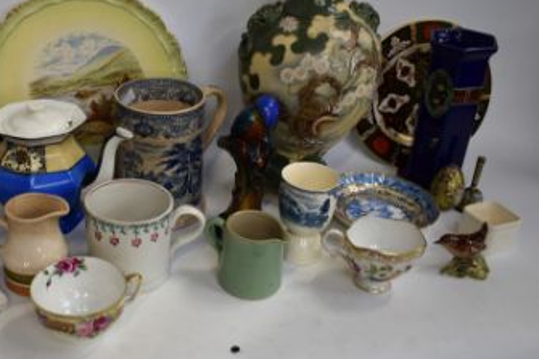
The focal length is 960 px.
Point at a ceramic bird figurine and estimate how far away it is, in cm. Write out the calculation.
Location: (250, 152)
Opposite edges: (240, 210), (261, 95)
Size in pixels = √((261 − 240)² + (210 − 95)²) = 117 px
Physical size ≈ 16.0 cm
Distance from the camera = focal length × physical size ÷ size in pixels = 960 × 16.0 ÷ 117 = 131.3 cm
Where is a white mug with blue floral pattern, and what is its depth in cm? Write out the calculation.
Location: (168, 132)
Opposite edges: (161, 79), (177, 205)
Size in pixels = √((177 − 161)² + (205 − 79)²) = 127 px
Physical size ≈ 17.6 cm
Distance from the camera = focal length × physical size ÷ size in pixels = 960 × 17.6 ÷ 127 = 133.0 cm
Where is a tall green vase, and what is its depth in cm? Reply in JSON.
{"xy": [312, 52], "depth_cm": 133.6}
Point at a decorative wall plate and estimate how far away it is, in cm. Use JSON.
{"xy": [76, 52], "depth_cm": 143.8}
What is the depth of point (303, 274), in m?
1.306
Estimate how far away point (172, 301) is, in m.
1.252
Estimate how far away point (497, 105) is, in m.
1.578
